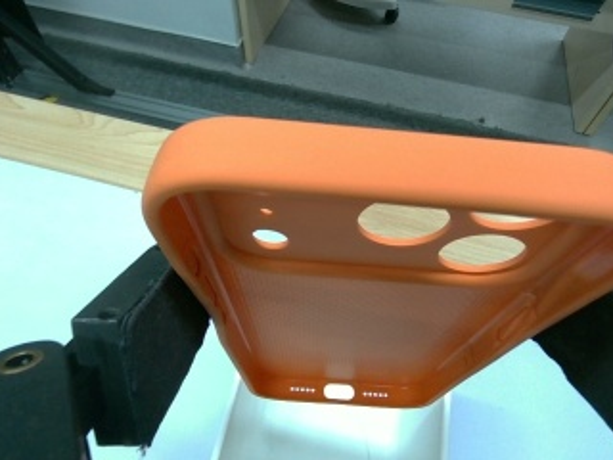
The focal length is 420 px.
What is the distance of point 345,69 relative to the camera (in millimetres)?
1468

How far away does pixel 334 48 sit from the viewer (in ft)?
5.049

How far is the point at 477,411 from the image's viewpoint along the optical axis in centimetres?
26.6

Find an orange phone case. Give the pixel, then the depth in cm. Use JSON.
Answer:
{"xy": [382, 288], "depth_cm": 8.5}

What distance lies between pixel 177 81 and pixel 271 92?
32.3cm

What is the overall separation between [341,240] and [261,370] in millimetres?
123

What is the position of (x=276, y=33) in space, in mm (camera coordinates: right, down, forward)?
(-111, -748, 1587)

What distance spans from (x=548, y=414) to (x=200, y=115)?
127.9cm

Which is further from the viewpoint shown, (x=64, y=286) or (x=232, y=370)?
(x=64, y=286)

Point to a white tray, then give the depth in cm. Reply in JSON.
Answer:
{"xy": [307, 436], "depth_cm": 25.7}

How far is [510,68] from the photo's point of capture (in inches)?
58.60

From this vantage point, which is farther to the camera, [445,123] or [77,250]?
[445,123]

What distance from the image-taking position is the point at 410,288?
0.083 m

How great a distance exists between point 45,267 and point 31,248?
0.077 ft

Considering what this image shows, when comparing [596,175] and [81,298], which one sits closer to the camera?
[596,175]

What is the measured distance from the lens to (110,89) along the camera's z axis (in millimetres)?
1375

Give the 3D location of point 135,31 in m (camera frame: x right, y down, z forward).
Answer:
(-0.605, -0.703, 1.499)

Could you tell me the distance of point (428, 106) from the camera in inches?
53.79

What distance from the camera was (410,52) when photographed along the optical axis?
1529 millimetres
